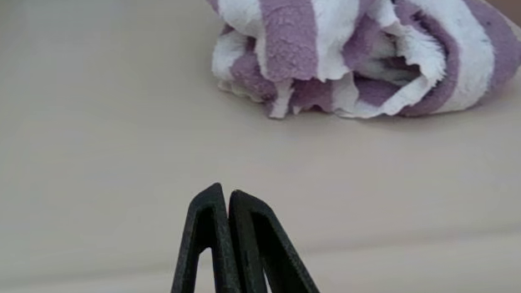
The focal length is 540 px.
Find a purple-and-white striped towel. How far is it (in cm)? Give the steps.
Position in the image: (362, 37)
Edge pixels: (225, 20), (506, 20)
Size in pixels = 506 - 225 = 281 px
Real size ≈ 13.7 cm
Distance = focal length × real size / size in pixels = 540 × 13.7 / 281 = 26.3 cm
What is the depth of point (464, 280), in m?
0.19
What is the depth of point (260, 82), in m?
0.25
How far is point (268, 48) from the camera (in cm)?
23.1
